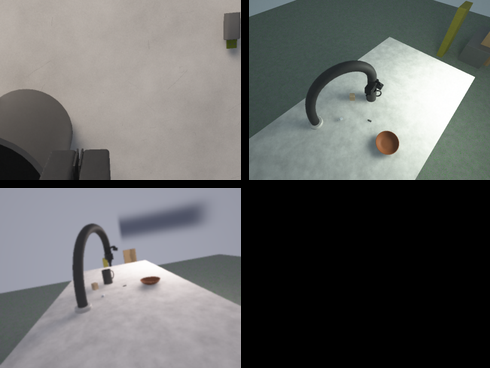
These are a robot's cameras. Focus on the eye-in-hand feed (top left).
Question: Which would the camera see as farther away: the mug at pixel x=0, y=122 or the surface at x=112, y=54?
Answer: The surface at x=112, y=54, by depth.

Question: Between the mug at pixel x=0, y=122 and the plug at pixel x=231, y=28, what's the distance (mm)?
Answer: It's about 183 millimetres.

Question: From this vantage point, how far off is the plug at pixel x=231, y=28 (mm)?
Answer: Close to 240 millimetres.

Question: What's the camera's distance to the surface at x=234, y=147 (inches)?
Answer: Depth: 10.5 inches.

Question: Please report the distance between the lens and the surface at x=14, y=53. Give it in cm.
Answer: Looks like 23.7 centimetres.

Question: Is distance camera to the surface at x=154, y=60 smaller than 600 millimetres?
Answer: yes

